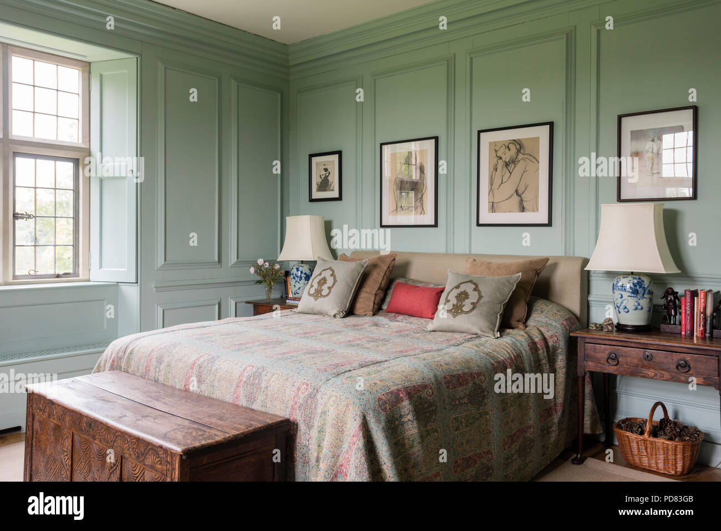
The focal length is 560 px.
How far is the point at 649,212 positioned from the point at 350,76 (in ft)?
9.13

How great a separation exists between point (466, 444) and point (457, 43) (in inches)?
118

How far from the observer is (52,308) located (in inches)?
157

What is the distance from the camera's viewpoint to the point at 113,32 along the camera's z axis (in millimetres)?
4035

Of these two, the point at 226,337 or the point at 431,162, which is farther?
the point at 431,162

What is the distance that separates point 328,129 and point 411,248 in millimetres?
1392

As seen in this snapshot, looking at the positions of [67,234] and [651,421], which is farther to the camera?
[67,234]

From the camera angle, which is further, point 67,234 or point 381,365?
point 67,234

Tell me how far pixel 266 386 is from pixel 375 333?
951 millimetres

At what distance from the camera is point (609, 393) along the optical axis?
11.3 ft

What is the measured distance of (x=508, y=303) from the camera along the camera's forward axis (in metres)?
3.17

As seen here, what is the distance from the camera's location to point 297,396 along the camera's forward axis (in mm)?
2088

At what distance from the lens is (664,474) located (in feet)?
9.40

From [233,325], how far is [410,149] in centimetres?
205

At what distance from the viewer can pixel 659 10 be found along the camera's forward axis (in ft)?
10.7

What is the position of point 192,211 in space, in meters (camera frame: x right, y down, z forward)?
(-1.36, -0.44, 4.54)

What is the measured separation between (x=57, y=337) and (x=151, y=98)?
1.90 metres

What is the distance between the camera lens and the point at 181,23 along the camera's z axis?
432 centimetres

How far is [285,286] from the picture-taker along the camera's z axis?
17.0ft

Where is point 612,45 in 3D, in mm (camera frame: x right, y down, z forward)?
(1544, -1351, 3430)

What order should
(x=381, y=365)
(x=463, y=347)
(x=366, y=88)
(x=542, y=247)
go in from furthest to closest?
(x=366, y=88) > (x=542, y=247) > (x=463, y=347) > (x=381, y=365)

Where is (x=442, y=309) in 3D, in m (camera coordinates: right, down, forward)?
(0.46, 0.25, 3.14)

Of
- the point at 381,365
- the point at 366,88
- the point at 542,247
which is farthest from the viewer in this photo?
the point at 366,88
